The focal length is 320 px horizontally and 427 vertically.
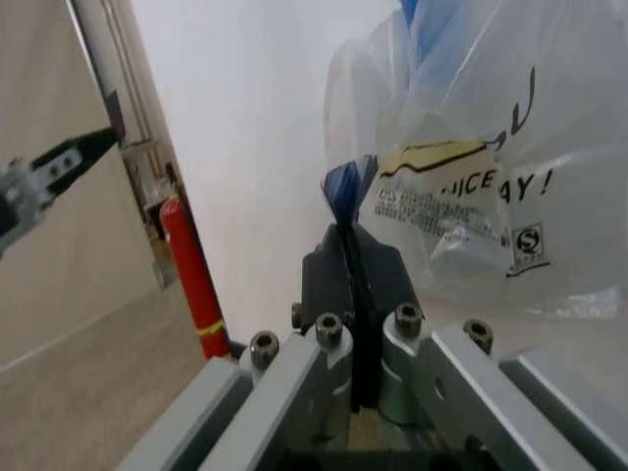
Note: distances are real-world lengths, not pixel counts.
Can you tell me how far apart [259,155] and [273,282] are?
0.804 feet

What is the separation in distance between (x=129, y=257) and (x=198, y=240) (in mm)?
1172

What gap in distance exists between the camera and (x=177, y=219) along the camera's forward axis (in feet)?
3.207

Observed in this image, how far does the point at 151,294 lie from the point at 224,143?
1419mm

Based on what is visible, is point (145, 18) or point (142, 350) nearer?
point (145, 18)

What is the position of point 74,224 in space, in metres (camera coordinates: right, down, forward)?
(-1.310, -0.061, 1.730)

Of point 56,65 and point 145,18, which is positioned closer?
point 145,18

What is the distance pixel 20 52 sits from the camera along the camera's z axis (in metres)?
1.552

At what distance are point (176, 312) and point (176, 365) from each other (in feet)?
1.489

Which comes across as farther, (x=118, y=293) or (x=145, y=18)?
(x=118, y=293)

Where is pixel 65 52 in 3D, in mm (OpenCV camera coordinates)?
(-1301, -737, 1652)

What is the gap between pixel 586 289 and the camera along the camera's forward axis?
1.308 feet

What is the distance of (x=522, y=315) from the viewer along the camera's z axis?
0.463m

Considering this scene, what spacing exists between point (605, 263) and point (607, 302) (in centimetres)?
4.5

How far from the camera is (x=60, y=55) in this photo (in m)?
1.640

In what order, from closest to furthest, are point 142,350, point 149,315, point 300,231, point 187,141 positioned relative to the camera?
1. point 300,231
2. point 187,141
3. point 142,350
4. point 149,315

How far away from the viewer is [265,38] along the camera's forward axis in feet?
1.996

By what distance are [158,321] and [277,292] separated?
3.222ft

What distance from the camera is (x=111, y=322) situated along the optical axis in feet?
5.625

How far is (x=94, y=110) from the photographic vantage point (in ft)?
5.736

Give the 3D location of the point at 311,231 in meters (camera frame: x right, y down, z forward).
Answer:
(-0.001, -0.012, 0.680)

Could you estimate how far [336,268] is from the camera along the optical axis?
0.119 m

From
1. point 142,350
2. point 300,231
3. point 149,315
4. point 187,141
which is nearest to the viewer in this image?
point 300,231
